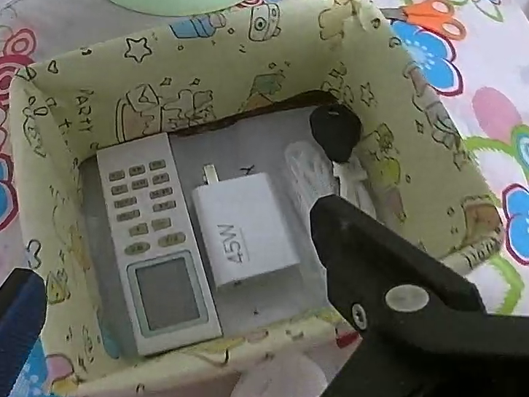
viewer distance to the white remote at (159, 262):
22.9 cm
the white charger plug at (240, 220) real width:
4.6 cm
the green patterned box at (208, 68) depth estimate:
23.7 cm
